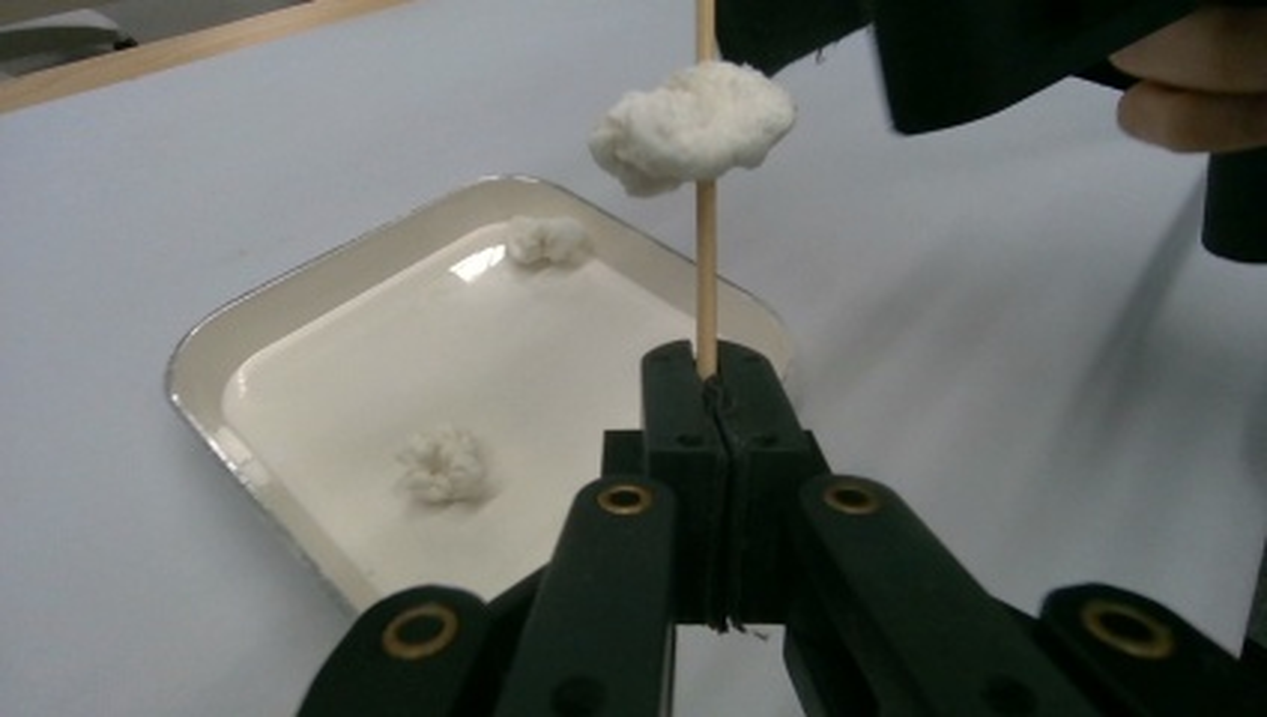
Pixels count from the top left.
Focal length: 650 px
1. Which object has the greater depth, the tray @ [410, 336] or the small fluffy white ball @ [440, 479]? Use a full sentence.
Of the tray @ [410, 336] and the small fluffy white ball @ [440, 479], the more distant from the viewpoint is the tray.
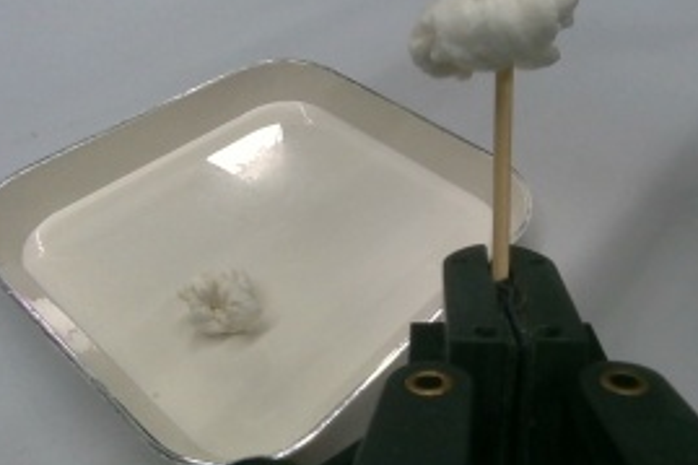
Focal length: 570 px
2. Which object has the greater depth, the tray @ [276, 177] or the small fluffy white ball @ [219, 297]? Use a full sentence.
Of the tray @ [276, 177] and the small fluffy white ball @ [219, 297], the more distant from the viewpoint is the tray.
